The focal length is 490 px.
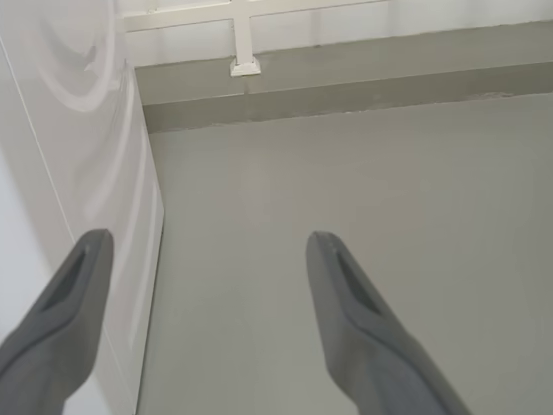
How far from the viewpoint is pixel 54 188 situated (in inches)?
14.56

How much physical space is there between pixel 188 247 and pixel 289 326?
9.18 inches

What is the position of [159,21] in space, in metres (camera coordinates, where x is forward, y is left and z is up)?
(1.148, 0.285, 0.448)

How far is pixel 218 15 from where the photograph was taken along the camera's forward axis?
115.7 cm

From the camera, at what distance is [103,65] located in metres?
0.547

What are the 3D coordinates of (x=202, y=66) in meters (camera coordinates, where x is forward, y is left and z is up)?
(1.262, 0.198, 0.367)

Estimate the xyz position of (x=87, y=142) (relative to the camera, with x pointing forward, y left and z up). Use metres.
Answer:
(0.466, 0.190, 0.065)

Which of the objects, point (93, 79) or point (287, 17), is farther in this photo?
point (287, 17)

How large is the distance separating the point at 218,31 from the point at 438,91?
544mm

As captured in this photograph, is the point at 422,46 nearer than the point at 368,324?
No

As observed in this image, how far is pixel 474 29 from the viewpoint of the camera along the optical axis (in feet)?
4.484

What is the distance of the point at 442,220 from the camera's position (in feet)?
2.792

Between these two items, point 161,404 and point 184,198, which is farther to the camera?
point 184,198

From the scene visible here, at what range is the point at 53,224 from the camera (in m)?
0.362

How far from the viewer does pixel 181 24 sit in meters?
1.159

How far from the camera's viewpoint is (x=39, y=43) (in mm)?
363

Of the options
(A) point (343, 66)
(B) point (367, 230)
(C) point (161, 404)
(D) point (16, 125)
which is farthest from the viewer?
(A) point (343, 66)

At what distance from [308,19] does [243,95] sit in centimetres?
31.4

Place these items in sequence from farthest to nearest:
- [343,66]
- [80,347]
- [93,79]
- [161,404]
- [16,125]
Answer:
1. [343,66]
2. [161,404]
3. [93,79]
4. [16,125]
5. [80,347]

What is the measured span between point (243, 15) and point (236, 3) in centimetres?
3.2

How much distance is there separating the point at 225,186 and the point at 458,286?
0.444 metres

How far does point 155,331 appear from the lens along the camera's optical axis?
0.666 metres

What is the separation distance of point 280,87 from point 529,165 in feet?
1.699
